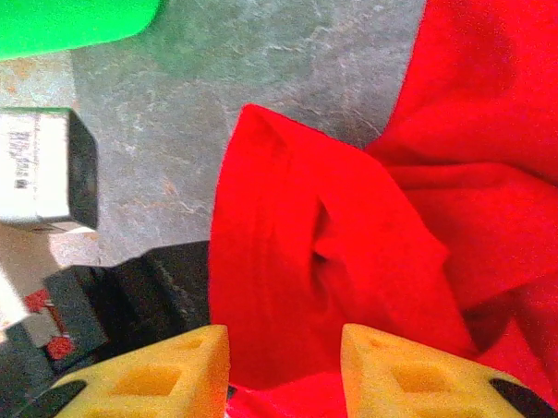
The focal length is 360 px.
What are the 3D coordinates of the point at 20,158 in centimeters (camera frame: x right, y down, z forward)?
(-9.1, -1.8, 12.8)

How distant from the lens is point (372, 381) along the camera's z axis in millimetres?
64

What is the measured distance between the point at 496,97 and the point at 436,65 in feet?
0.061

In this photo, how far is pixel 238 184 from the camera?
0.128m

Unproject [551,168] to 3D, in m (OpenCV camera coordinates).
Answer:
(0.063, -0.009, 0.083)

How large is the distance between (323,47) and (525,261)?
9.6cm

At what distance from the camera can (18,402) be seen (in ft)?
0.363

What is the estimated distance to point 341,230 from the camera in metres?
0.100

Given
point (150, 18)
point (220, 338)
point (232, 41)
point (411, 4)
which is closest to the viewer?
point (220, 338)

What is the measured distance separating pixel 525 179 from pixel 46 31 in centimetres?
19.3

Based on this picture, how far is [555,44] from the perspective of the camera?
0.075 metres

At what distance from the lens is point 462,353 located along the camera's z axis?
87mm

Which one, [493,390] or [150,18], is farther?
[150,18]

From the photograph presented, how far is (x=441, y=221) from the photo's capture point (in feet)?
0.317

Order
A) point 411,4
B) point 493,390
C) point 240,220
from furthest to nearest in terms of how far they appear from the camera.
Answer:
point 240,220
point 411,4
point 493,390

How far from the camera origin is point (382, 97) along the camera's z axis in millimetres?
120

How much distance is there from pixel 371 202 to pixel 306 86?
0.224 ft

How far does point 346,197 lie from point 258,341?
61mm

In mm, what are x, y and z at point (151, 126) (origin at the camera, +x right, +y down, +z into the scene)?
(-87, -56, 246)

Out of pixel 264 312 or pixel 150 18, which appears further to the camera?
pixel 150 18

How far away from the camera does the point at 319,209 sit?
124 mm

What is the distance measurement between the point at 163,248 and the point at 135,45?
6.58 inches

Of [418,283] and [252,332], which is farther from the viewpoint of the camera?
[252,332]
